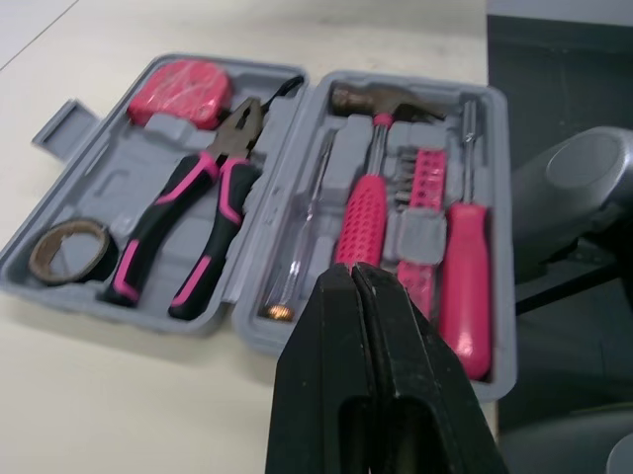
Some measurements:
Q: What is the direct line distance between pixel [60, 276] and pixel [135, 204]? Report lengths in centimetres.
A: Around 5.2 cm
Q: Could you tell me how far apart pixel [75, 181] and pixel [72, 211] really are? Report lengths in centimetres.
A: Around 1.9 cm
Q: Could you estimate how far pixel [135, 204] is from the camera? Report lengths in centimetres.
A: Around 21.5 cm
Q: Is it more than 30 cm from the camera to pixel [454, 246]? Reply YES or NO.
A: NO
Q: Estimate how far from the lens pixel [72, 211] is. Report lengths in centimetres.
A: Around 21.5 cm
Q: Compare the depth of pixel [75, 181] and pixel [60, 276]. Which is farther?
A: Pixel [75, 181]
Q: In this photo, does pixel [107, 185] lie less than 10 cm from the point the shot was taken from? Reply YES or NO.
A: NO
Q: Please tell me the depth of pixel [449, 271] as seen from the camera. Report lengths in centimetres.
A: Around 18.7 cm
